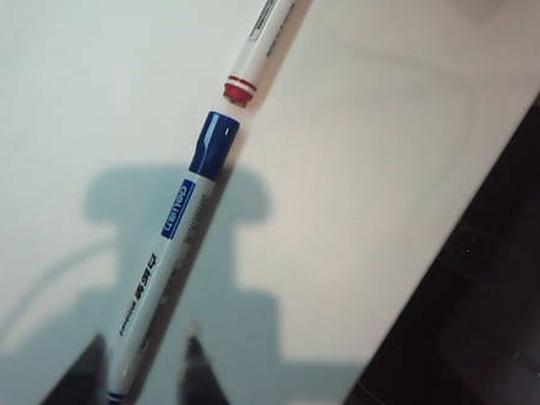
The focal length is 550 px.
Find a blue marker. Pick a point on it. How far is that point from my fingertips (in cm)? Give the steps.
Where the fingertips would meet: at (144, 358), depth ≈ 9.5 cm
Blue marker: at (179, 231), depth ≈ 24.7 cm
Forward = object depth − fingertip depth = 24.7 − 9.5 = 15.2 cm
Right of the fingertips ≈ 0.0 cm
Down from the fingertips ≈ 0.5 cm
Distance = √(forward² + right² + down²) = √(15.2² + 0.0² + 0.5²) = 15.2 cm
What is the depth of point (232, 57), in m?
0.27
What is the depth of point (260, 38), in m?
0.26
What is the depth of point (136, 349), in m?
0.24
